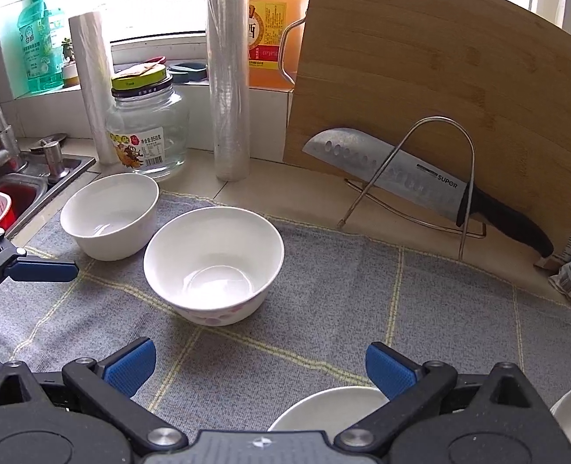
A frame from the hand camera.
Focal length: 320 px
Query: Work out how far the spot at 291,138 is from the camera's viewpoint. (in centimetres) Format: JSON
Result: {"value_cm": 34.4}
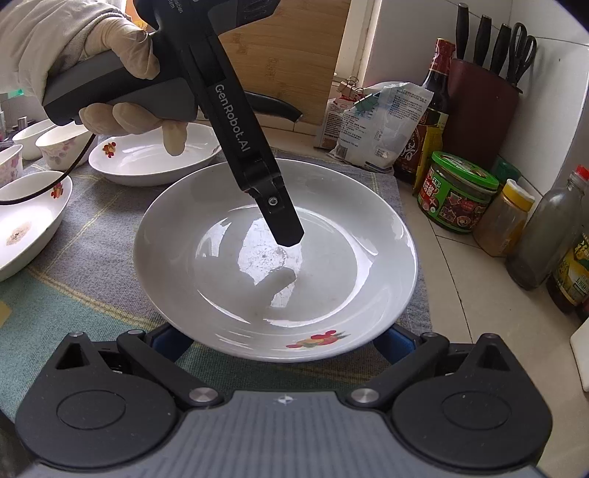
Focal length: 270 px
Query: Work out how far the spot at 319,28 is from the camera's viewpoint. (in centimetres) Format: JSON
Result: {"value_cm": 31.7}
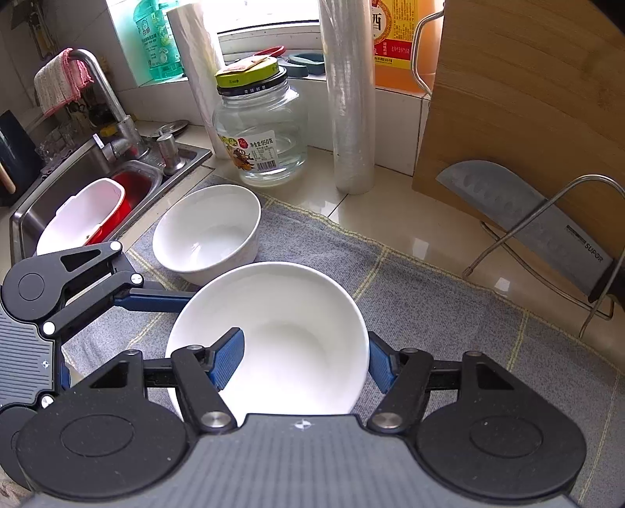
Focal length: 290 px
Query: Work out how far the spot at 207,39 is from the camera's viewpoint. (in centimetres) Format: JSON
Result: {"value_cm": 26.8}
